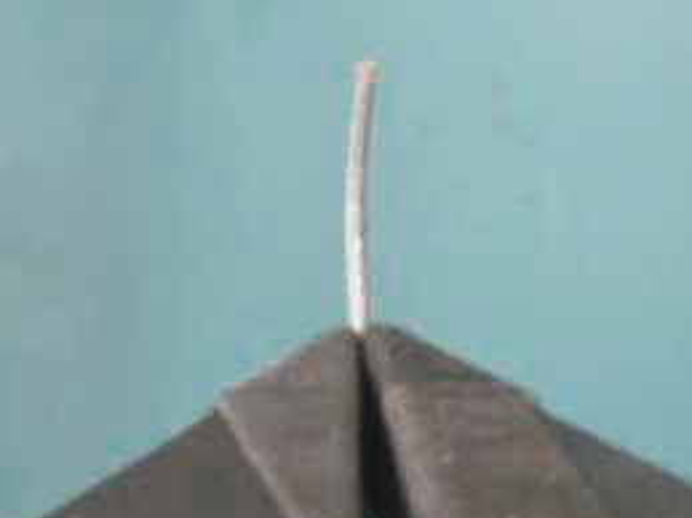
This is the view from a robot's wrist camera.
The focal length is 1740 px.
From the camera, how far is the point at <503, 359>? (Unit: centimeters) Close to 30.9 centimeters.
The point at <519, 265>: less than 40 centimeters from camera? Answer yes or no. yes
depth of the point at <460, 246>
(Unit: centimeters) Approximately 31.8 centimeters.
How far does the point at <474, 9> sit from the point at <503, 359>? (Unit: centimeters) They're about 7.4 centimeters apart.
